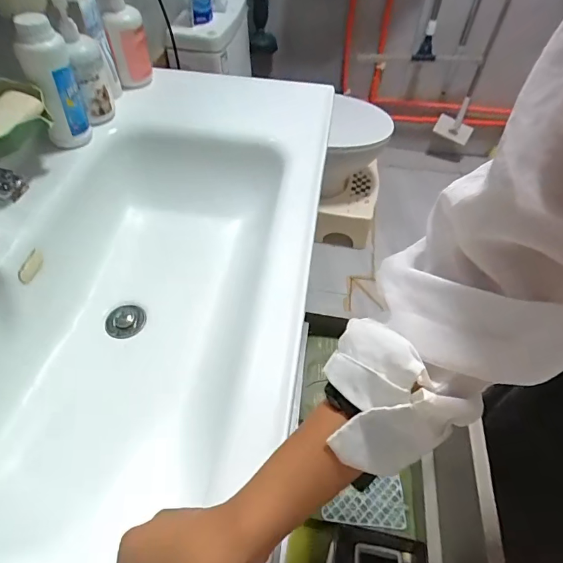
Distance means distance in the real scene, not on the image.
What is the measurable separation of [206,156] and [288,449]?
56.5cm

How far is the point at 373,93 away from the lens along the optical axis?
192.3cm

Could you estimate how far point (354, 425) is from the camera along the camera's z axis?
9.81 inches

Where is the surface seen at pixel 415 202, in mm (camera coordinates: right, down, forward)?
(636, -375, 1955)

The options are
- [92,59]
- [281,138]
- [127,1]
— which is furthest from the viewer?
[281,138]

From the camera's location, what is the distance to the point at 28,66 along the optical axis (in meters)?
0.544

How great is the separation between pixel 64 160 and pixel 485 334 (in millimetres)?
651

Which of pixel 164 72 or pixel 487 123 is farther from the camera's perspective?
pixel 487 123

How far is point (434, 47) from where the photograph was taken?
5.445ft

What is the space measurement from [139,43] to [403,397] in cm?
76.9

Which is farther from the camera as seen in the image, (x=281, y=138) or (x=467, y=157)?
(x=467, y=157)

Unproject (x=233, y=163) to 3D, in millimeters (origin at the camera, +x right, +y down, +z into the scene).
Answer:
(-84, -207, 716)

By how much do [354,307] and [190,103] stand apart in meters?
0.876

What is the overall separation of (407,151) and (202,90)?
1447mm

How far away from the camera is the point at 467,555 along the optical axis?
0.552 metres

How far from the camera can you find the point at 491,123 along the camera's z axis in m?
1.872

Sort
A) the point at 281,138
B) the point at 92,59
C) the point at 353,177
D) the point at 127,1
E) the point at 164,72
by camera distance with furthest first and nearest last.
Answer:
1. the point at 353,177
2. the point at 281,138
3. the point at 164,72
4. the point at 127,1
5. the point at 92,59

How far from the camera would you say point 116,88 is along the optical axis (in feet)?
2.361

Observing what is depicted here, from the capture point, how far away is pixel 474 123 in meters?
1.877

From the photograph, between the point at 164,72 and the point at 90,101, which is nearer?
the point at 90,101

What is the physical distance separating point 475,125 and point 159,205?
5.575 ft

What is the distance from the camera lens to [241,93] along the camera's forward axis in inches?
31.79

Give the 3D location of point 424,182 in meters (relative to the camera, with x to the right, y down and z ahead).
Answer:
(0.686, -0.477, 1.979)
